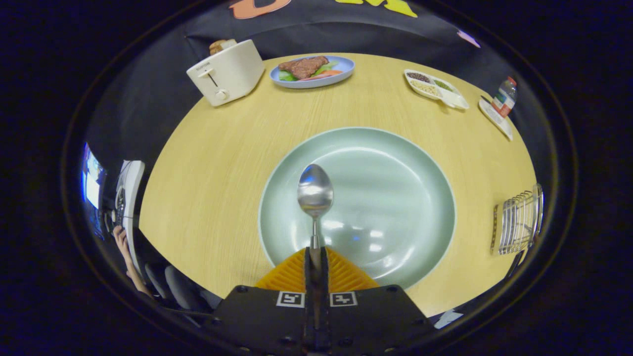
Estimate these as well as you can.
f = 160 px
Question: Compare point (310,186) with point (261,129): which one is closer to the camera?
a) point (261,129) b) point (310,186)
Answer: b

Question: Does point (195,211) lie farther from the camera than point (218,255)?
a) Yes b) No
Answer: a

Question: Measure the straight-line distance from point (195,211) to point (261,129).
a) 0.18 metres b) 0.09 metres c) 0.39 metres d) 0.04 metres
Answer: a

Question: point (326,262) further from lens than point (398,180)
a) Yes b) No
Answer: b

Question: What's the depth of point (300,160) in this frame?
a) 0.08 metres b) 0.18 metres c) 0.04 metres
Answer: b

